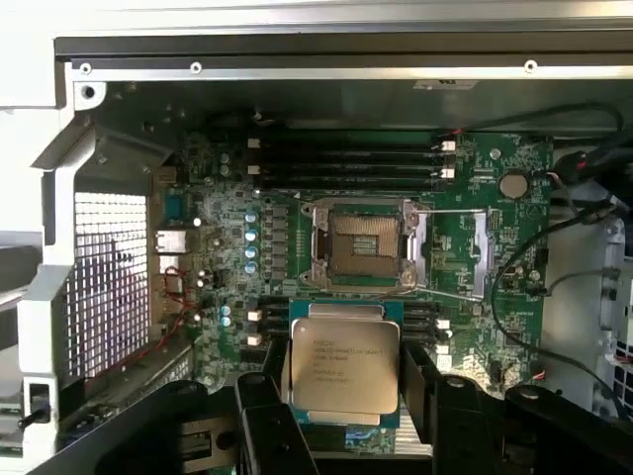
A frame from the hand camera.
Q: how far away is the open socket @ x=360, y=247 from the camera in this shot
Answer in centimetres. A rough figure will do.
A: 32
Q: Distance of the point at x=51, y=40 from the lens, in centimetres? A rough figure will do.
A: 17
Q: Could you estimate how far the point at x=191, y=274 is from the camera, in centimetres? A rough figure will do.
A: 33
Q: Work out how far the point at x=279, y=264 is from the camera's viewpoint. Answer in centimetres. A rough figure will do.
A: 32
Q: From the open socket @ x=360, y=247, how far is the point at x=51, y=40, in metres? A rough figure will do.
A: 0.23
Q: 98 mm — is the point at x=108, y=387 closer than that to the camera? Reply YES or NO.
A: NO.
